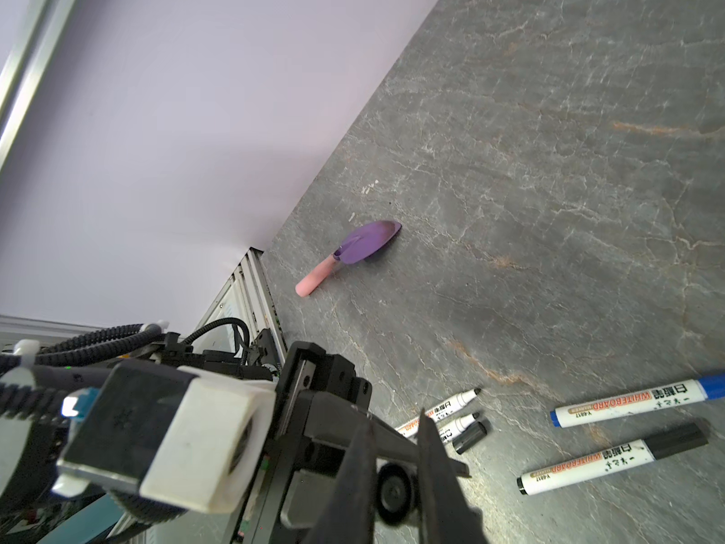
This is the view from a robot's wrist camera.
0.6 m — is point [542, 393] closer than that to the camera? Yes
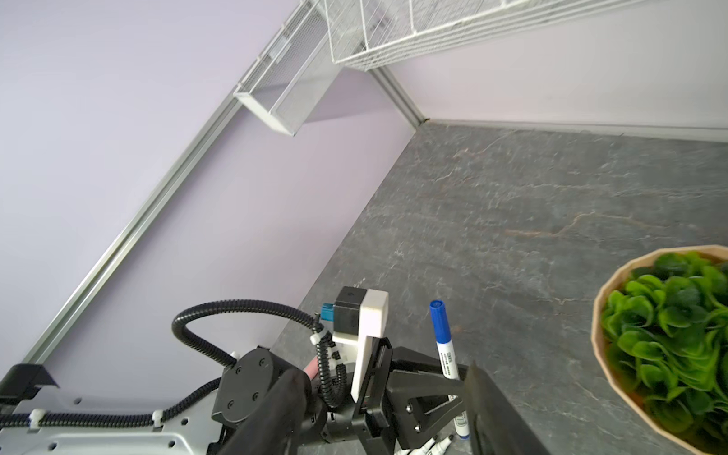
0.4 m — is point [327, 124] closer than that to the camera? No
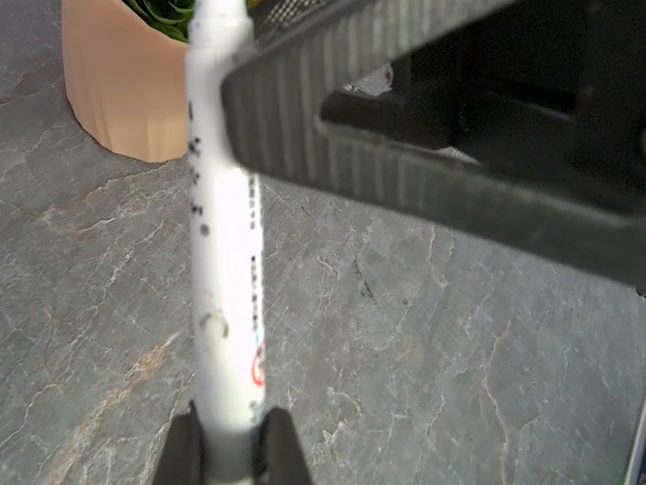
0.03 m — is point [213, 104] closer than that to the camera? No
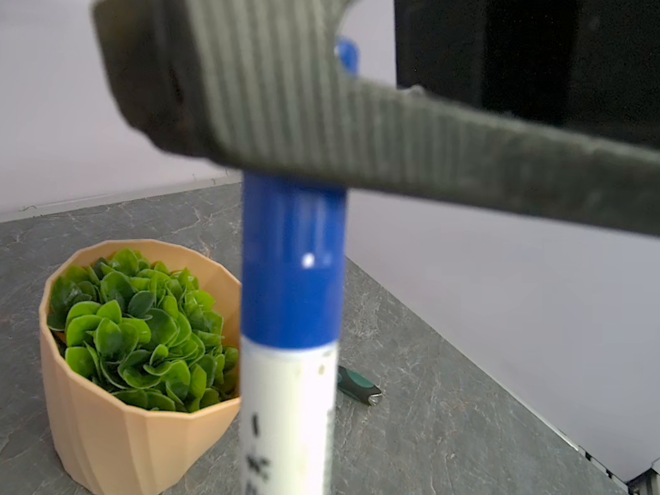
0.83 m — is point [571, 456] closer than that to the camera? Yes
